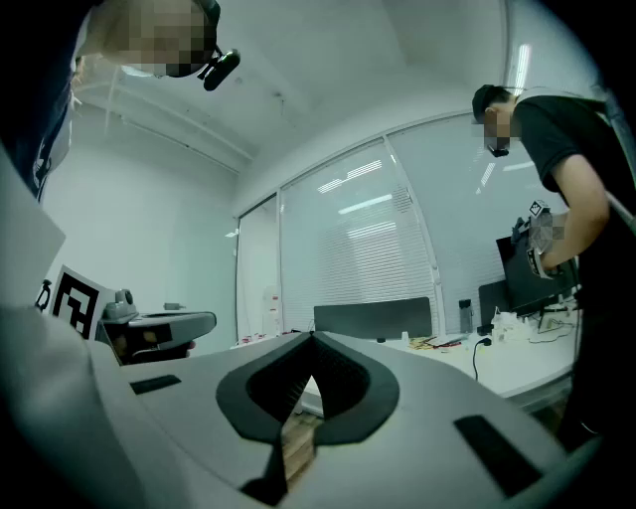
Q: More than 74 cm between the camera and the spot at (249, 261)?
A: Yes.
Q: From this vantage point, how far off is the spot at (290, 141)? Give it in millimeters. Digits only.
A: 1755
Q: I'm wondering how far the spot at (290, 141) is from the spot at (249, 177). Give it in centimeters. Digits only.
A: 87.1
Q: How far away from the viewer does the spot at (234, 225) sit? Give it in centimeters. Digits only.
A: 209.3
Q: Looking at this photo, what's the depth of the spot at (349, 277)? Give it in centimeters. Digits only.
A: 104.2
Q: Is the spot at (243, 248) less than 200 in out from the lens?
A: Yes.
